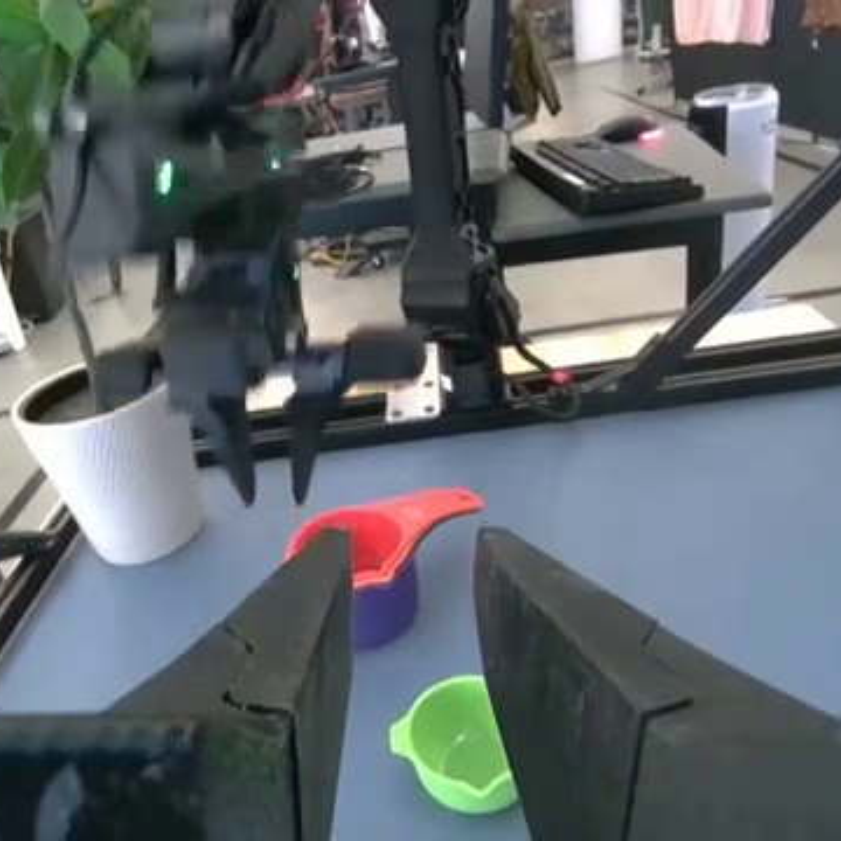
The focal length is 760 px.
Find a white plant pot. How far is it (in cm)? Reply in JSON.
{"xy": [113, 456], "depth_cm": 54.5}
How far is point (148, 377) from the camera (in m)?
0.43
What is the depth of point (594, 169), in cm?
106.0
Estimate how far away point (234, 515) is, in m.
0.64
